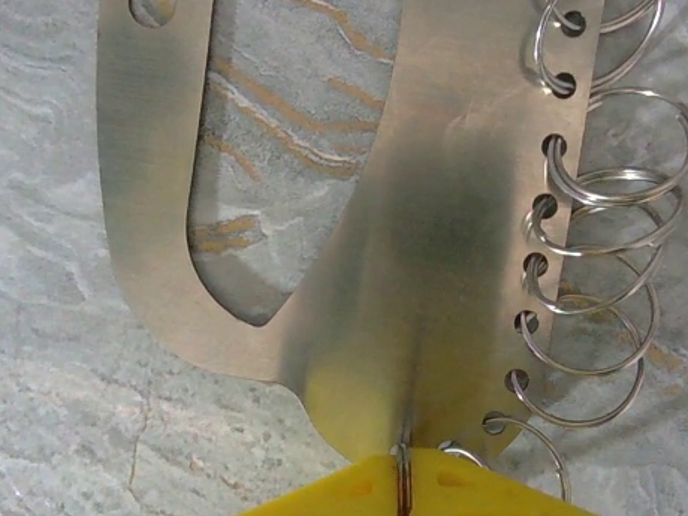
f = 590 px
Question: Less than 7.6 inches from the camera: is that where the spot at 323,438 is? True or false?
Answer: True

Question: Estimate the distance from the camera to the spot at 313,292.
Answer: 4.1 inches

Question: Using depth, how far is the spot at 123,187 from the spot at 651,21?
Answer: 3.8 inches

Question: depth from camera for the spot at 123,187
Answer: 4.2 inches

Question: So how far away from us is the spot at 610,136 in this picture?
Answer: 3.8 inches

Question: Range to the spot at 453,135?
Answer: 3.9 inches

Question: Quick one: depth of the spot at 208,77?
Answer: 4.0 inches

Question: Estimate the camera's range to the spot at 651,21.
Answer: 3.7 inches

